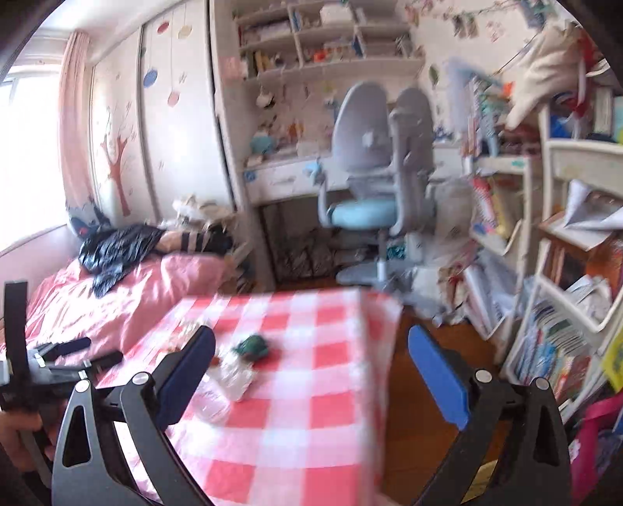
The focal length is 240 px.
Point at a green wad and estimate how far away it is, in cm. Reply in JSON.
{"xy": [252, 346], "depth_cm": 35.4}
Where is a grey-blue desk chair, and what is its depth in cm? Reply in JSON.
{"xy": [370, 195], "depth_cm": 74.3}
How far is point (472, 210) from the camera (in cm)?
72.0
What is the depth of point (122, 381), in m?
0.293
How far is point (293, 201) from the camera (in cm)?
171.0
